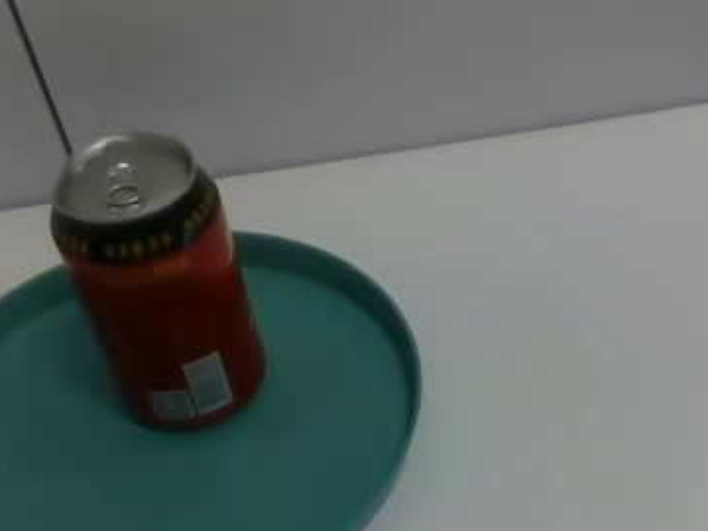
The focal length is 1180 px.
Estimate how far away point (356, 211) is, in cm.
60.1
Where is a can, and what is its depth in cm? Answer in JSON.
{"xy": [158, 288], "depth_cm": 42.9}
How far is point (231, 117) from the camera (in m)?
0.597
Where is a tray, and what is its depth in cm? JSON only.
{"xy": [38, 524], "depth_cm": 46.1}
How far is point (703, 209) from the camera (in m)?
0.570
